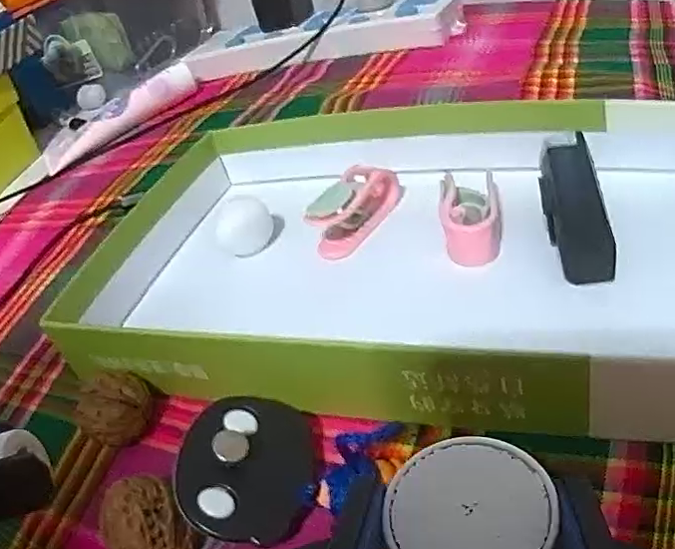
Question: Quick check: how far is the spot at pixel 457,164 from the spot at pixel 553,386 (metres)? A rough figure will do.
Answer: Approximately 0.15m.

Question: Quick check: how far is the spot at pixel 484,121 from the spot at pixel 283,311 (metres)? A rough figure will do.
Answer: Approximately 0.12m.

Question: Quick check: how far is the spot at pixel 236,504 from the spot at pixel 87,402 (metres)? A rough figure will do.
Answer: Approximately 0.08m.

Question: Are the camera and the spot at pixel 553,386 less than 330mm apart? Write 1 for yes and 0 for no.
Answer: 1

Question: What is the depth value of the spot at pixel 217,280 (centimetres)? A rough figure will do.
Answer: Approximately 27cm.

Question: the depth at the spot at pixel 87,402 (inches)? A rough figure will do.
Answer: Approximately 8in.

